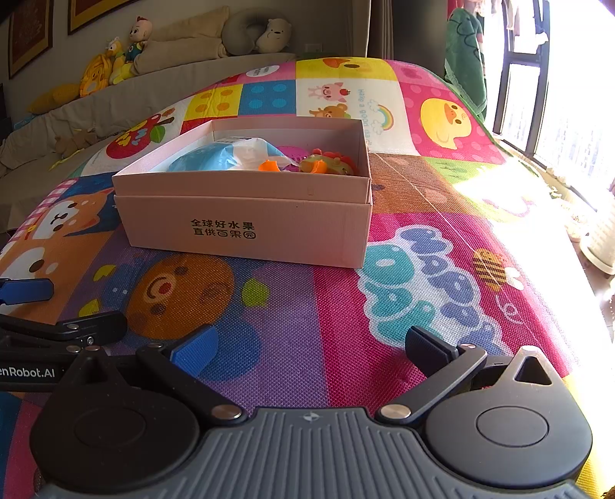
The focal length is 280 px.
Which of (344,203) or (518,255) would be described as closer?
(344,203)

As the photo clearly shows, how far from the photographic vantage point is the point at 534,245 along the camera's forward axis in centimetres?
23.0

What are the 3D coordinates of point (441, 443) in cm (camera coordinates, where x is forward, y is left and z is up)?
(4.4, -2.6, -3.6)

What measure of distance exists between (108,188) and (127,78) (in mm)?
1160

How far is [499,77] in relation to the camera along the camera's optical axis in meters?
2.11

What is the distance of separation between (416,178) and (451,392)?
1.049 feet

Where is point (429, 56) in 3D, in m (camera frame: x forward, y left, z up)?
(0.938, -0.513, 0.884)

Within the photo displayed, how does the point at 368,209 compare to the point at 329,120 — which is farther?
the point at 329,120

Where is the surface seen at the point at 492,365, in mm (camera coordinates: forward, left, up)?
(78, -61, -36)

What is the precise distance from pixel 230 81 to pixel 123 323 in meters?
0.51

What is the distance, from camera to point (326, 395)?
0.416 ft

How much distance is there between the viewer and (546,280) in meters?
0.19

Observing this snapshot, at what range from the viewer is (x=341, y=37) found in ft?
3.27

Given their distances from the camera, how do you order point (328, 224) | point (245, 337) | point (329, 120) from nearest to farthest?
point (245, 337)
point (328, 224)
point (329, 120)

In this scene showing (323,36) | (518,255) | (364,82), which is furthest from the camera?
(323,36)

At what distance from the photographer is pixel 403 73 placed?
0.48 metres

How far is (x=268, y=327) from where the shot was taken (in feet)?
0.53

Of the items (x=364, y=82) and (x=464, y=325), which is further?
(x=364, y=82)

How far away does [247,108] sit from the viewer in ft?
1.43

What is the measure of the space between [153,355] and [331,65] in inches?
23.54

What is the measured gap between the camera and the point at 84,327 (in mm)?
106

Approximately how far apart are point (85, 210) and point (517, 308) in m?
0.47

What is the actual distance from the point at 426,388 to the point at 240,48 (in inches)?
52.78
